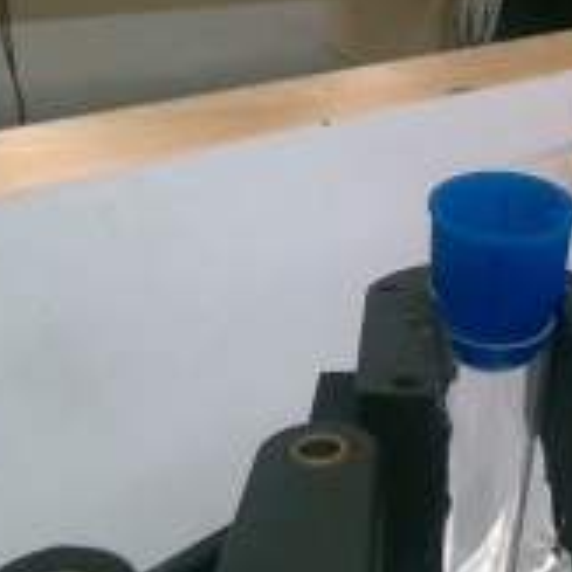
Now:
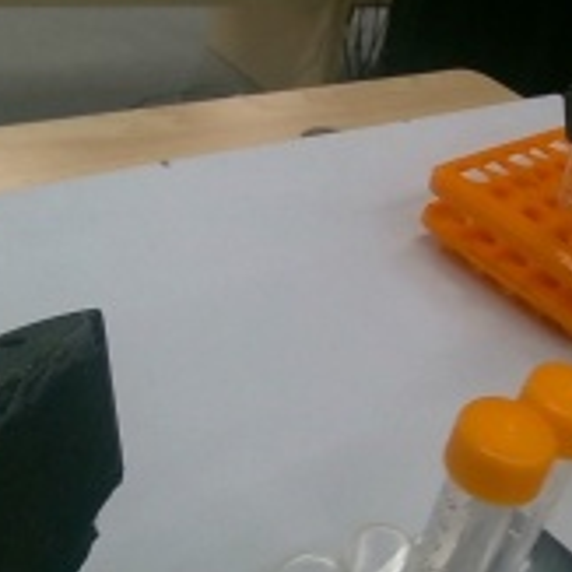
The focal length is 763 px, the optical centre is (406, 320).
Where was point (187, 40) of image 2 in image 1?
[302, 35]
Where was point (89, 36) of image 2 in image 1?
[211, 38]
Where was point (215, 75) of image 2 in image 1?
[331, 67]
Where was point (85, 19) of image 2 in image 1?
[207, 22]
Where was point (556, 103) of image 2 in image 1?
out of view
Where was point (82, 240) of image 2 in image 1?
[260, 192]
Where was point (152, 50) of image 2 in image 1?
[270, 47]
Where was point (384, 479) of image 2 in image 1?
hidden
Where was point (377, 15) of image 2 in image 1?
out of view
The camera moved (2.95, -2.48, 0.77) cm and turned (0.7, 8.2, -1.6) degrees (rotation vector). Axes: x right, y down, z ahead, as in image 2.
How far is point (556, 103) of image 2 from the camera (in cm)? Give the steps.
Match in image 1: out of view, so can't triangulate
Depth ≈ 67.7 cm
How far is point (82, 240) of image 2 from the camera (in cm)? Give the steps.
Match in image 1: (260, 192)
Lens distortion: small
With the camera's turn undone = (260, 192) rotated by (-0.7, -8.2, 1.6) degrees = (147, 191)
Parallax in x = 147 - 82 = 65 px
Pixels from centre = 147 - 406 = -259 px
Depth = (focal length · move right - pixels from centre · move ahead) / parallax = (763 · 2.95 - (-259) · 0.77) / 65 = (2250.85 - (-199.43)) / 65 = 2450.28 / 65 = 37.7 cm
